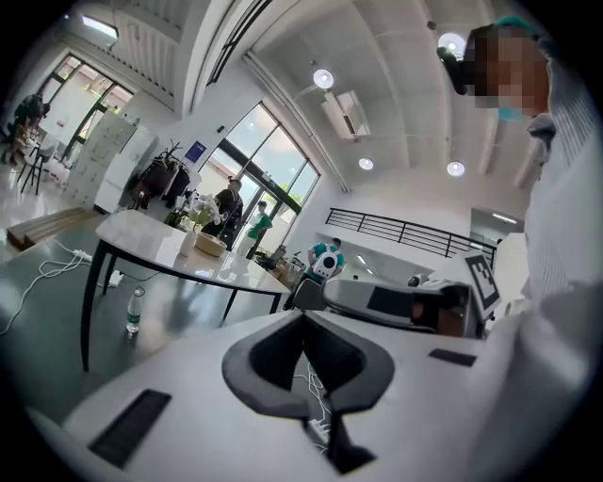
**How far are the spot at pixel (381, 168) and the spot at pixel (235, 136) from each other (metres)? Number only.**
5.51

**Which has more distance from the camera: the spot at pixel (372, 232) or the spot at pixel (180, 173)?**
spot at pixel (372, 232)

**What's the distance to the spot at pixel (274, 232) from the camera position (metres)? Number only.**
4.85

